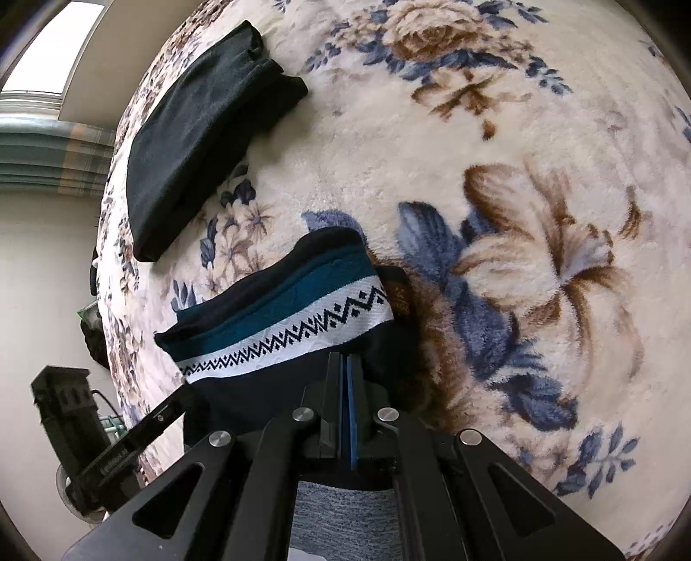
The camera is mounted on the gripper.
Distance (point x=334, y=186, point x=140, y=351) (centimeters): 44
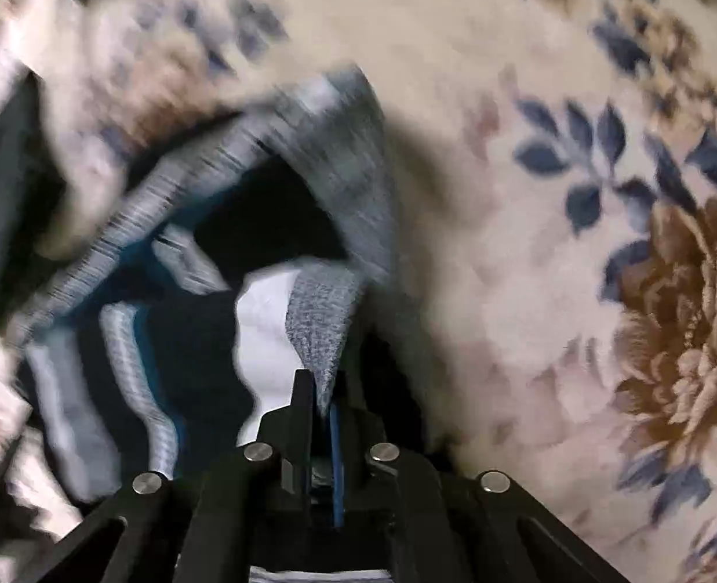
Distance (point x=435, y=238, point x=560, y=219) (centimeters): 7
